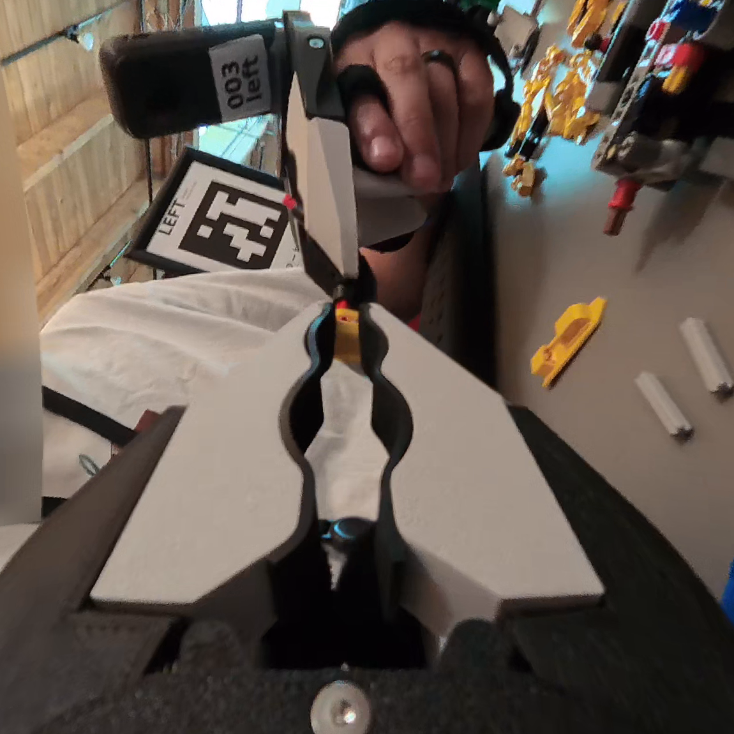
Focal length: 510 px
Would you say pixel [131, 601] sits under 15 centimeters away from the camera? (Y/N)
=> Y.
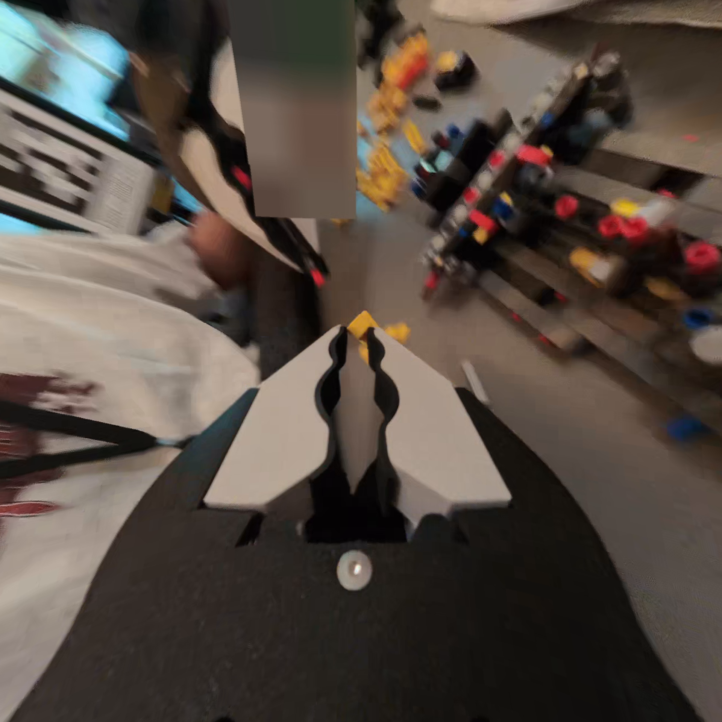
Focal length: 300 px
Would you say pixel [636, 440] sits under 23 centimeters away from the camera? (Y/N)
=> Y.
